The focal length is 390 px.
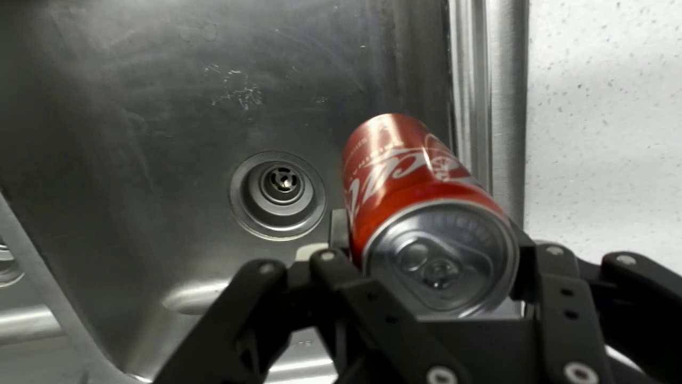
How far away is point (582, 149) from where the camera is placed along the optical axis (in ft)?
0.96

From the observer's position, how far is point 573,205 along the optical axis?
311 mm

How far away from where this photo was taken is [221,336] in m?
0.09

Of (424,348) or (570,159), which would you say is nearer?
(424,348)

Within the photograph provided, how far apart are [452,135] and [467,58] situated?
0.07 meters

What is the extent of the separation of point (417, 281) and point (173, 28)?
352mm

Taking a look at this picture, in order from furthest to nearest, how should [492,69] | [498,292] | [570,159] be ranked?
[570,159], [492,69], [498,292]

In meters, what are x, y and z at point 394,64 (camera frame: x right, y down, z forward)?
(0.049, -0.127, 0.386)

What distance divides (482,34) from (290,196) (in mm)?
271

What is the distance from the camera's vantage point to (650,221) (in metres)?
0.32

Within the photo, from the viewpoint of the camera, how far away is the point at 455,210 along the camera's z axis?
12.9 cm

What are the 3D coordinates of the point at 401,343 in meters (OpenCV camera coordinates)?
(0.012, 0.030, 0.079)

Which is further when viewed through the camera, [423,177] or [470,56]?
[470,56]

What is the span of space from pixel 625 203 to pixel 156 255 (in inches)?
18.82

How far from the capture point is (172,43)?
37.5cm

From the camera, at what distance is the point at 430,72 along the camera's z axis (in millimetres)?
341

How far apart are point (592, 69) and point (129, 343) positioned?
470mm

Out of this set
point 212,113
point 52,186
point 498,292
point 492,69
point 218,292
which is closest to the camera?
point 498,292

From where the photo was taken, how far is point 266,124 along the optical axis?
41.0cm

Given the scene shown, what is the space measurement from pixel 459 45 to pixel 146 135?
32.3 centimetres

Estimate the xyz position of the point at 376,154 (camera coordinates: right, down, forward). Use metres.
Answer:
(0.014, -0.017, 0.168)

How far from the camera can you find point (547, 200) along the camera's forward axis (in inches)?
12.15

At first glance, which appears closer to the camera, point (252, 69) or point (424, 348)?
point (424, 348)
